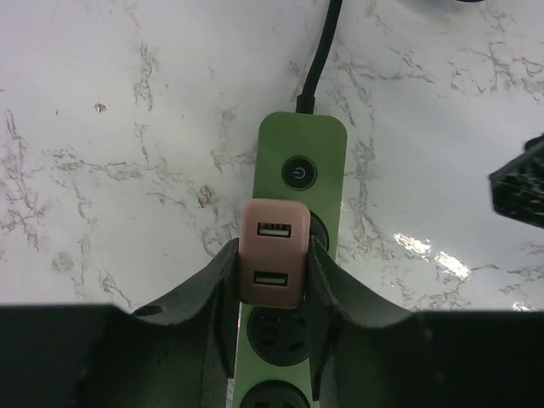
Suppose the camera sits at the origin with axes x right, y down, z forward. Where, in centimeters, is the pink USB plug?
(-0.1, 1.0, 12.3)

Where is the round socket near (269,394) located with respect to the camera? Answer as x, y, z in centimeters, with axes x right, y down, z forward.
(-0.4, 9.6, 16.8)

